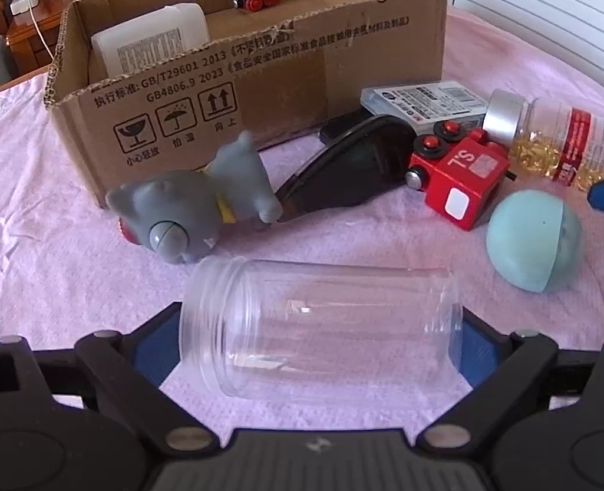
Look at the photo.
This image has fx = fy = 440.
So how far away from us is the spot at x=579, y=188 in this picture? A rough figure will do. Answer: 22 cm
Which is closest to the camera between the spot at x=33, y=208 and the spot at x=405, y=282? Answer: the spot at x=405, y=282
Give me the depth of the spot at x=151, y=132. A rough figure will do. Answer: 22 cm
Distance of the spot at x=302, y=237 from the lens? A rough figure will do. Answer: 22 cm
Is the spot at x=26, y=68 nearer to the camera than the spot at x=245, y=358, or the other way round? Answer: the spot at x=245, y=358
